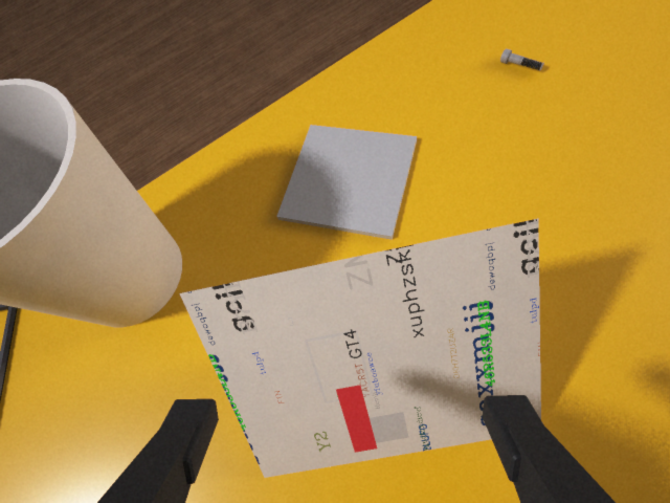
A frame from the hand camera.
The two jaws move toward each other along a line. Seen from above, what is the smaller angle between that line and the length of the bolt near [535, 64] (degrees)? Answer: 34
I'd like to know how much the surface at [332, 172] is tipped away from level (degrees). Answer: 0
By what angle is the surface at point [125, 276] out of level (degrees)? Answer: 83
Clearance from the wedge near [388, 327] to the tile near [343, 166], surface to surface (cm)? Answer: 4.1
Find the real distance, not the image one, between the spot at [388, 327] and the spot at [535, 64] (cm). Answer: 19.5
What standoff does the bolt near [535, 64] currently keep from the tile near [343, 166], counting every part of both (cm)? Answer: 7.4
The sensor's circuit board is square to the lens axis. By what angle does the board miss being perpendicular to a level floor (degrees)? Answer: 63
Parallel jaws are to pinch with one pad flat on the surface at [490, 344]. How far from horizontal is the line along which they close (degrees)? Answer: 37
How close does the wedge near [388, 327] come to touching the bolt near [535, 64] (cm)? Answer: 14.4
